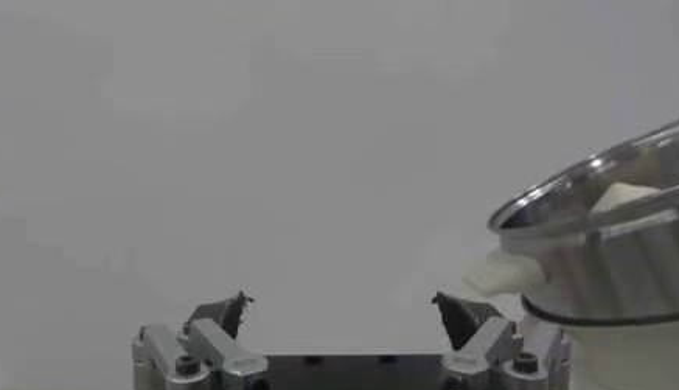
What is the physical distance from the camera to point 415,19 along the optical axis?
0.714 m

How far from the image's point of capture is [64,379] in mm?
738

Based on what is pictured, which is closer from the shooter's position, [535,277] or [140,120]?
[535,277]

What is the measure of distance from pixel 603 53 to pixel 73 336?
2.818ft

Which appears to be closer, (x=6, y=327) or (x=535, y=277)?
(x=535, y=277)

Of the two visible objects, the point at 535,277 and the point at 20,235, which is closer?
the point at 535,277

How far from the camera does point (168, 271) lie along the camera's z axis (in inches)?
28.66

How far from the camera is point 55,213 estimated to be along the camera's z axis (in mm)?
724

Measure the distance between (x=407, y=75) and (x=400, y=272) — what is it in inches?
10.89

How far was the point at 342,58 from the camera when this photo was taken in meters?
0.714

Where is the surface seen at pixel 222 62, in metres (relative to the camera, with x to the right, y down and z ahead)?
(-0.166, -0.187, 0.713)

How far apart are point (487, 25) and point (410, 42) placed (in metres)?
0.108

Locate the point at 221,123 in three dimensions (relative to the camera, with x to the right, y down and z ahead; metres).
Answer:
(-0.168, -0.101, 0.717)

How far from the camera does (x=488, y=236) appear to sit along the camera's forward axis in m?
0.727

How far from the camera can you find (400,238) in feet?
2.386

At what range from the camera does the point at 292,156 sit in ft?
2.362

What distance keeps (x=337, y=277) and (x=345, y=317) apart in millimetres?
59

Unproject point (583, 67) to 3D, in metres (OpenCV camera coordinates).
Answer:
(0.338, -0.177, 0.721)

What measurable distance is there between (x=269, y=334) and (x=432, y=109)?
39.4 cm

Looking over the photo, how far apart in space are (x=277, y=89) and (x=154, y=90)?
176 millimetres

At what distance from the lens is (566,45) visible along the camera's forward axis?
0.719 metres
